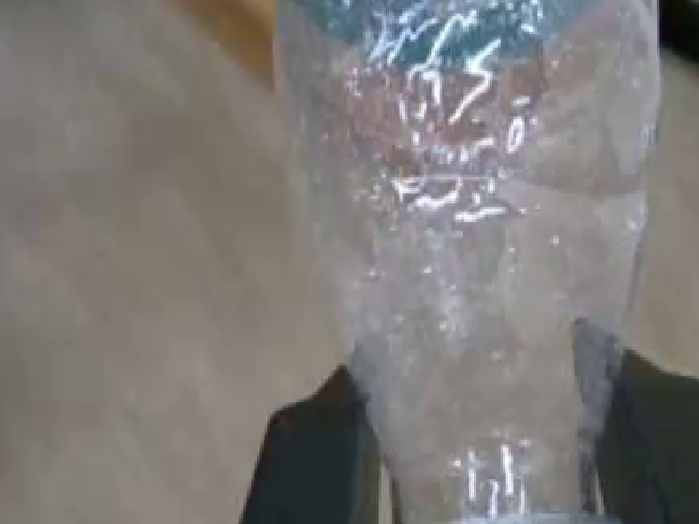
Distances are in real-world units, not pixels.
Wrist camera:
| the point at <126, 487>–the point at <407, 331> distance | 0.330 meters |
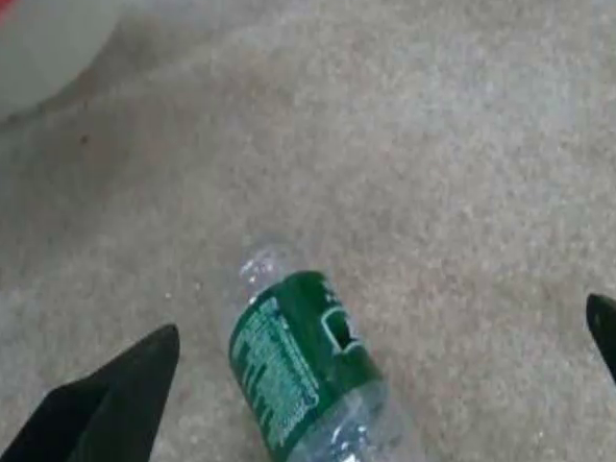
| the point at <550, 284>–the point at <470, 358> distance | 0.072 meters |
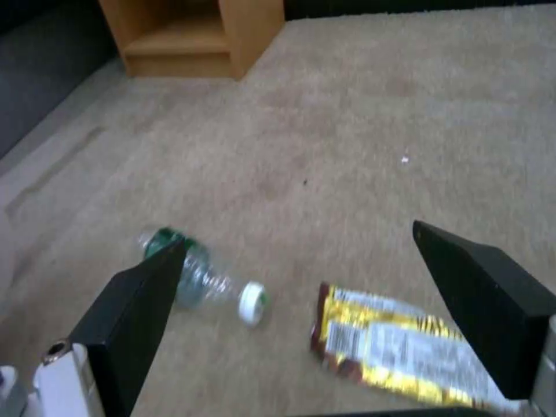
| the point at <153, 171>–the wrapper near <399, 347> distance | 0.470 meters |
